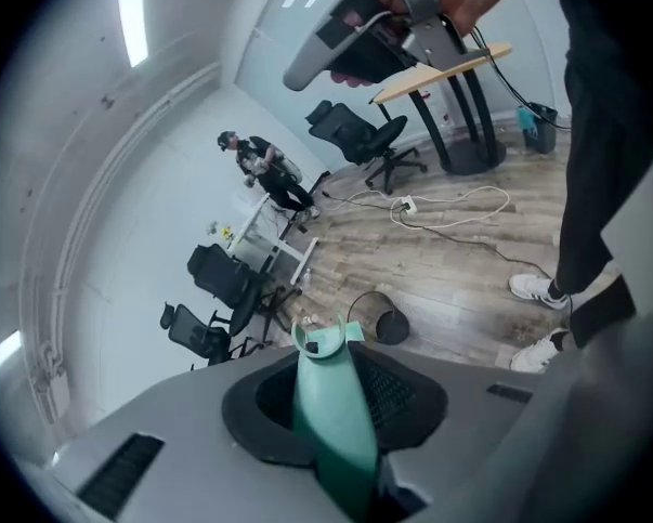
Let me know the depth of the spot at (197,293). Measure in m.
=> about 2.05 metres
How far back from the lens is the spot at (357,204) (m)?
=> about 1.64 metres
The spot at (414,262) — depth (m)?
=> about 0.89 metres
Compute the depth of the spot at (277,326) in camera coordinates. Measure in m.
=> about 1.56 metres
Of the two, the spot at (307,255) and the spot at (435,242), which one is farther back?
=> the spot at (307,255)
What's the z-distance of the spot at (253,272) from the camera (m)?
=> about 1.43 metres
